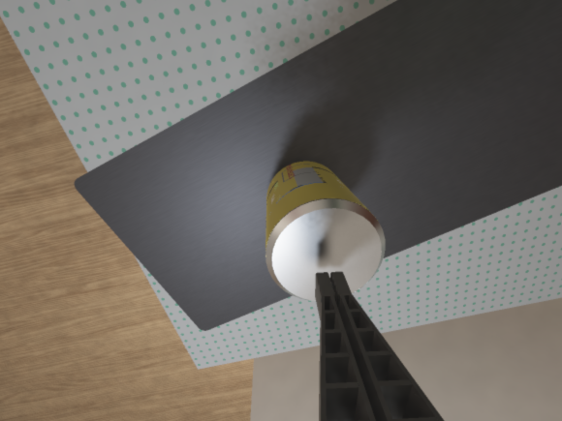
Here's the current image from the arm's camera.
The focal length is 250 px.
**Question:** Next, the distance between the surface at [21, 406] and the can at [318, 230]. No need to be exact.
**Answer:** I get 2.30 m.

**Question:** Between the surface at [347, 64] and the can at [318, 230], which is at greater depth?
**Answer:** Probably the surface at [347, 64].

**Question:** What's the camera's distance to the surface at [46, 356]? No need to be exact.
**Answer:** 1.28 m.

**Question:** Depth of the surface at [21, 406] minus depth of the surface at [502, 144]? No need to be exact.
**Answer:** It's 1.19 m deeper.

